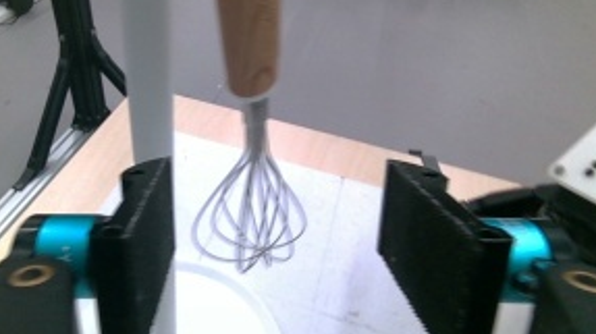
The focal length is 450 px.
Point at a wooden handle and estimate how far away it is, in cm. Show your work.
Position in the image: (252, 63)
Endpoints: (219, 10), (279, 10)
Span in pixels = 279 - 219 = 60 px
Physical span ≈ 2.1 cm
Depth = focal length · physical span / span in pixels = 450 · 2.1 / 60 = 15.8 cm
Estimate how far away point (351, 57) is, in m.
2.060
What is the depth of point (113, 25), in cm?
210.8
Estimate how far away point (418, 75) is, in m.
1.989
